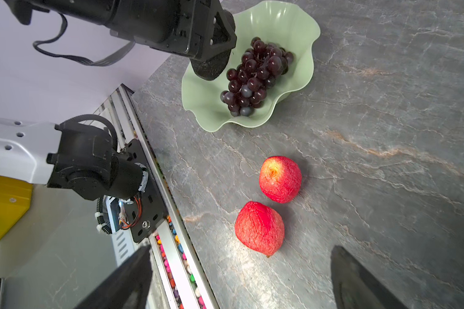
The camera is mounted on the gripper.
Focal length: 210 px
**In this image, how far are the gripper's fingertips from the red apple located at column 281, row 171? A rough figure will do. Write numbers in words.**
sixteen centimetres

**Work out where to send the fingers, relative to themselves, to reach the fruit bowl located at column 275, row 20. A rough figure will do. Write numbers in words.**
right: six centimetres, up: ten centimetres, forward: thirty-three centimetres

